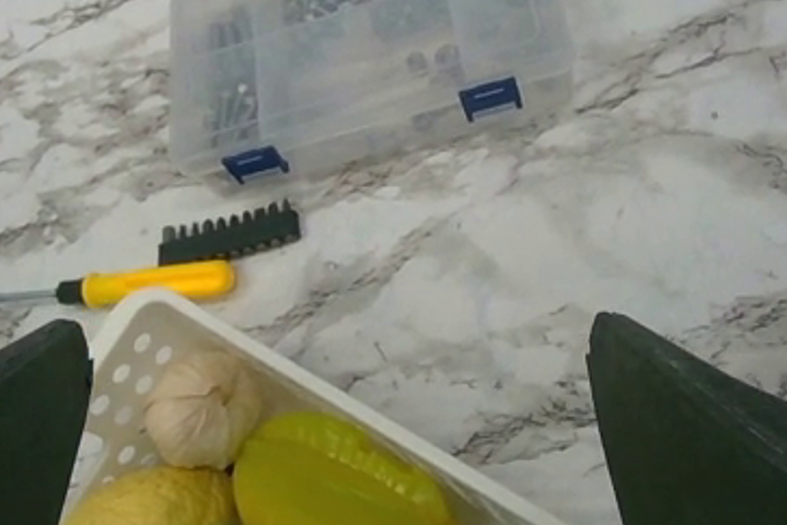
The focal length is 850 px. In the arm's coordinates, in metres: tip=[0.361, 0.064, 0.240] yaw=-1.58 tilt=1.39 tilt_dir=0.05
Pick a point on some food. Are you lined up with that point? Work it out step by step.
Food: pixel (317, 487)
Going straight down, the gripper lands at: (493, 494)
Gap right in the picture ≈ -0.073 m
Gap up in the picture ≈ 0.015 m
Picture right, in the arm's axes = (cos(yaw), sin(yaw)) = (cos(-1.58), sin(-1.58)) = (-0.009, -1.000)
Picture up, in the arm's axes = (-sin(yaw), cos(yaw)) = (1.000, -0.009)
Move = gap right × picture right + gap up × picture up = -0.073 × (-0.009, -1.000) + 0.015 × (1.000, -0.009) = (0.016, 0.073) m
Target = tip + move = (0.361, 0.064) + (0.016, 0.073) = (0.377, 0.137) m
Length of the move = √(0.016² + 0.073²) = 0.075 m
Lined up (within 0.02 m)? 0.075 ≥ 0.02, so no
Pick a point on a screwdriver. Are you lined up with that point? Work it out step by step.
Screwdriver: pixel (198, 280)
Going straight down, the gripper lands at: (493, 494)
Gap right in the picture ≈ -0.150 m
Gap up in the picture ≈ 0.126 m
Picture right, in the arm's axes = (cos(yaw), sin(yaw)) = (cos(-1.58), sin(-1.58)) = (-0.009, -1.000)
Picture up, in the arm's axes = (-sin(yaw), cos(yaw)) = (1.000, -0.009)
Move = gap right × picture right + gap up × picture up = -0.150 × (-0.009, -1.000) + 0.126 × (1.000, -0.009) = (0.127, 0.149) m
Target = tip + move = (0.361, 0.064) + (0.127, 0.149) = (0.488, 0.213) m
Length of the move = √(0.127² + 0.149²) = 0.196 m
Lined up (within 0.02 m)? 0.196 ≥ 0.02, so no
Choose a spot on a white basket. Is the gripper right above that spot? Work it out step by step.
White basket: pixel (155, 328)
Going straight down, the gripper lands at: (493, 494)
Gap right in the picture ≈ -0.137 m
Gap up in the picture ≈ 0.078 m
Picture right, in the arm's axes = (cos(yaw), sin(yaw)) = (cos(-1.58), sin(-1.58)) = (-0.009, -1.000)
Picture up, in the arm's axes = (-sin(yaw), cos(yaw)) = (1.000, -0.009)
Move = gap right × picture right + gap up × picture up = -0.137 × (-0.009, -1.000) + 0.078 × (1.000, -0.009) = (0.079, 0.136) m
Target = tip + move = (0.361, 0.064) + (0.079, 0.136) = (0.440, 0.200) m
Length of the move = √(0.079² + 0.136²) = 0.157 m
Lined up (within 0.02 m)? 0.157 ≥ 0.02, so no
